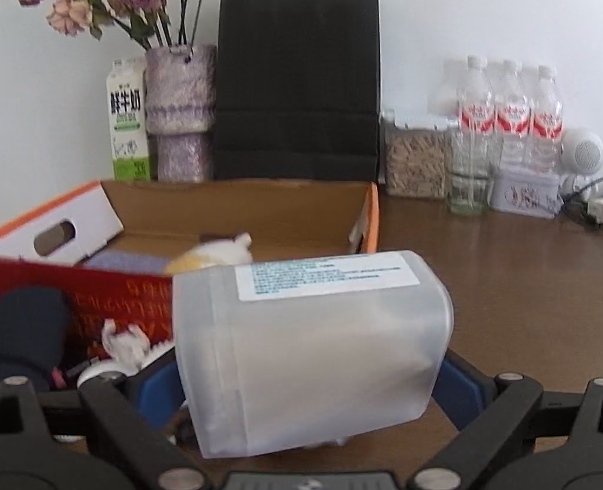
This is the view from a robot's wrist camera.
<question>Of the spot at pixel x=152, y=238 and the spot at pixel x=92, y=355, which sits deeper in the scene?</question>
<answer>the spot at pixel x=152, y=238</answer>
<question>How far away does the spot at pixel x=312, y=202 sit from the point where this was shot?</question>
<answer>458 mm</answer>
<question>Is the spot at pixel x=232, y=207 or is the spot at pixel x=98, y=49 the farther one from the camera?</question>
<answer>the spot at pixel x=98, y=49</answer>
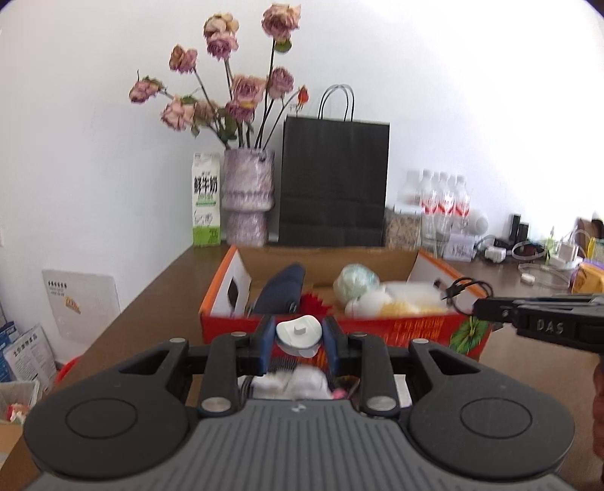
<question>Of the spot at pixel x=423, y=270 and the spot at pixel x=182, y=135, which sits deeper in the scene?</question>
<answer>the spot at pixel x=182, y=135</answer>
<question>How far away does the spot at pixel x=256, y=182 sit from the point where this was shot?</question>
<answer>639 mm</answer>
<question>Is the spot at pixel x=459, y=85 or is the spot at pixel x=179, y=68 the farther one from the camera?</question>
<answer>the spot at pixel x=459, y=85</answer>
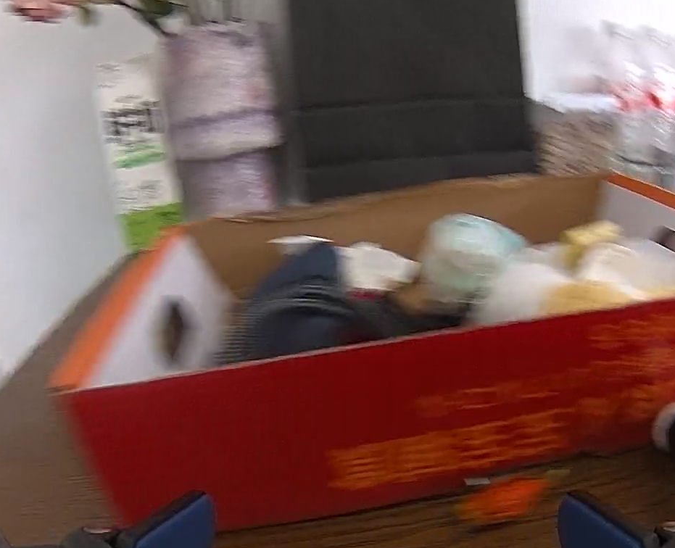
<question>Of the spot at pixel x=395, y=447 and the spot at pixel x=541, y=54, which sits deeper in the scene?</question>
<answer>the spot at pixel x=541, y=54</answer>
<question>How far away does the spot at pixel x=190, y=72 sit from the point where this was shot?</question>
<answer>544 mm</answer>
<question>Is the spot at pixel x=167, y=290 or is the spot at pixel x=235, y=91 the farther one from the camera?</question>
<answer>the spot at pixel x=235, y=91</answer>
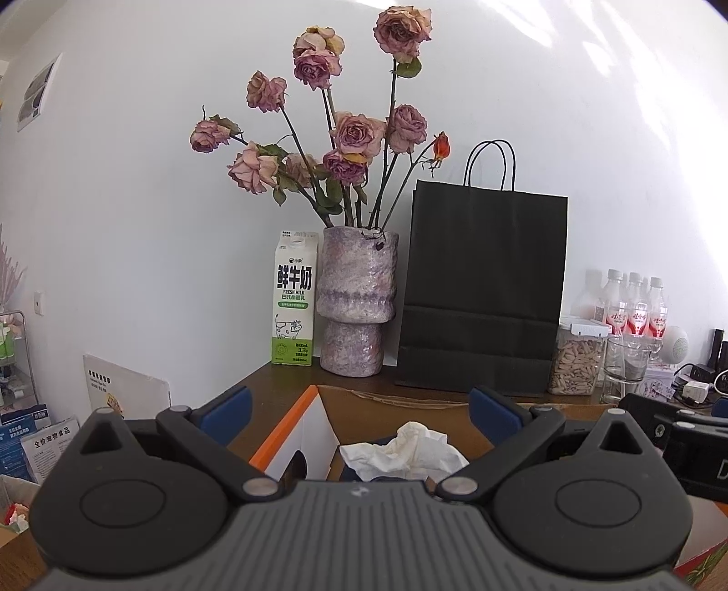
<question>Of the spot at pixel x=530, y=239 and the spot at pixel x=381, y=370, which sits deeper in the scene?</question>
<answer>the spot at pixel x=381, y=370</answer>
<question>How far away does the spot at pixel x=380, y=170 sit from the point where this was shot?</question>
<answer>524 mm</answer>
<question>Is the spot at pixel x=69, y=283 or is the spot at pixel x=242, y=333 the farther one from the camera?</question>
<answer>the spot at pixel x=69, y=283</answer>
